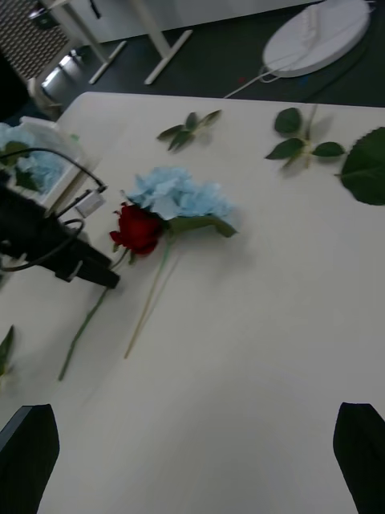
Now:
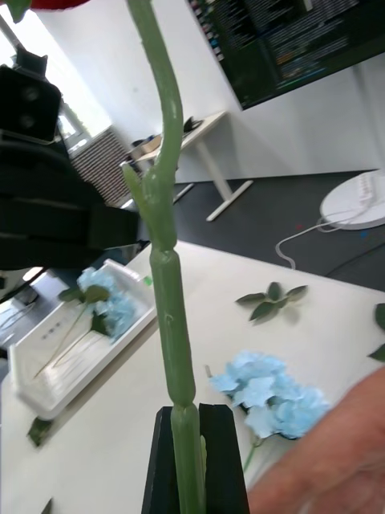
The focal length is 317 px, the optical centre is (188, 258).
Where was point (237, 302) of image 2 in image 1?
[159, 138]
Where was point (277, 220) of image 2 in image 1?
[218, 75]
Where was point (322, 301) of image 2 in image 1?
[233, 121]
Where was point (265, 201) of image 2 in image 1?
[205, 53]
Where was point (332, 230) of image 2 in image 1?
[273, 80]
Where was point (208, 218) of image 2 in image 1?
[145, 82]
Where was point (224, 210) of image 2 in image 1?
[163, 70]
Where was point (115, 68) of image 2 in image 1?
out of view
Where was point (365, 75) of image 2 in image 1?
out of view
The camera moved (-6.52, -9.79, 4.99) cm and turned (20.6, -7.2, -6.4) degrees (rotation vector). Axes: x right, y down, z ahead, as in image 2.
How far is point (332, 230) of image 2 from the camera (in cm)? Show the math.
In image 1: (273, 80)
Lens distortion: small
Without the rotation = (273, 80) rotated by (-20.6, 7.2, 6.4) degrees = (317, 216)
Shift in x = 317 - 332 = -15 px
Pixels from centre = 317 - 188 = 129 px
Depth = (focal length * move right - pixels from centre * move ahead) / shift = (317 * (-6.52) - 129 * 4.99) / (-15) = (-2066.84 - 643.71) / (-15) = -2710.55 / (-15) = 180.7 cm
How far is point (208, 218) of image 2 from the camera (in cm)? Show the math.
In image 1: (145, 82)
Lens distortion: small
Without the rotation = (145, 82) rotated by (-20.6, 7.2, 6.4) degrees = (200, 210)
Shift in x = 200 - 208 = -8 px, too small to triangulate
Depth ≈ 277.7 cm
